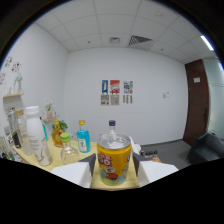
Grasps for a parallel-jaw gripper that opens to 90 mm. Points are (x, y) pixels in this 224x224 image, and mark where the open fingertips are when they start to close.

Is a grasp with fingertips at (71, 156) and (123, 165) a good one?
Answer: No

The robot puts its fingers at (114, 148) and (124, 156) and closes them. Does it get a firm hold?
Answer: No

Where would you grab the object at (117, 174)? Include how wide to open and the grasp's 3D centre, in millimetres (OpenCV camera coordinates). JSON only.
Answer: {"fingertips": [[91, 152], [140, 153]], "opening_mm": 82, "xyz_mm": [6, 67, 131]}

